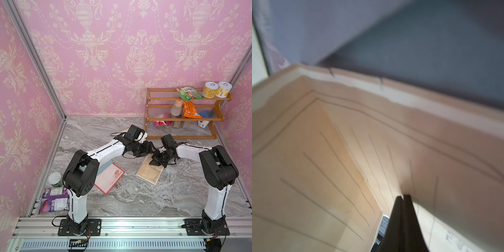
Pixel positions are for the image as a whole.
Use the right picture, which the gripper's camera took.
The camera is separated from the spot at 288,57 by 8.9 centimetres.
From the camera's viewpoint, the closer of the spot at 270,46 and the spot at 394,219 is the spot at 394,219.
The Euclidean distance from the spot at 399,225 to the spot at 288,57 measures 10.3 centimetres.
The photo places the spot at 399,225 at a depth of 6.9 centimetres.
